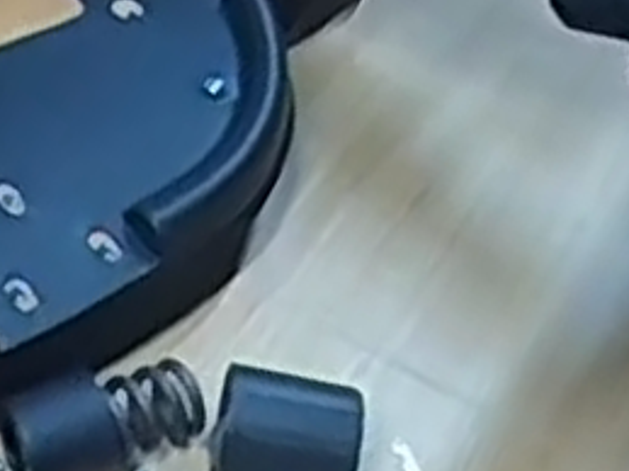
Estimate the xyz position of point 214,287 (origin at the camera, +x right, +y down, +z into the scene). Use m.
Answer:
(-0.055, 0.028, 0.861)

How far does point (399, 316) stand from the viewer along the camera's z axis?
2.798 feet

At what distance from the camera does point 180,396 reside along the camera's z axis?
0.746 meters

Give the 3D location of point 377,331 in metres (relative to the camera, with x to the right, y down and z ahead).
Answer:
(0.032, 0.050, 0.843)

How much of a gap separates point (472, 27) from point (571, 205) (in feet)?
0.474

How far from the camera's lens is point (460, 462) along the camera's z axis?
2.591 feet

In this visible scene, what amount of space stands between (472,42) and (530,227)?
14.2 cm

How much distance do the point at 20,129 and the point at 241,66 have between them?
5.06 inches

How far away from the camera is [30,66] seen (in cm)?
83.8

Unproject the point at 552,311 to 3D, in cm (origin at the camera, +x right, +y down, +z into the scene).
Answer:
(12.7, 4.1, 87.6)

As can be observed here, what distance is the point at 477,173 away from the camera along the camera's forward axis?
3.103 feet

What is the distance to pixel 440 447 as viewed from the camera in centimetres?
79.2

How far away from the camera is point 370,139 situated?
93.9cm

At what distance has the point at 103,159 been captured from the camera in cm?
80.4

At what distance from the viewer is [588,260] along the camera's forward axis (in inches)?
35.49
